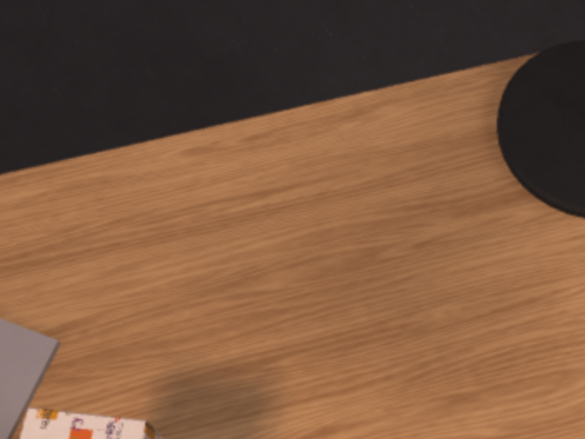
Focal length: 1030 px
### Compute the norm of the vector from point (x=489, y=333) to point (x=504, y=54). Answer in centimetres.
107.1

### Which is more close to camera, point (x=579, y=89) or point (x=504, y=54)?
point (x=579, y=89)

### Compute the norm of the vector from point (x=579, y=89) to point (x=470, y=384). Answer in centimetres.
25.6

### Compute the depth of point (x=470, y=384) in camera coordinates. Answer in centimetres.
73.2

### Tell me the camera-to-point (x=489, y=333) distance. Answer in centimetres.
74.7

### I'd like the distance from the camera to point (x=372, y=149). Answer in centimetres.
81.7

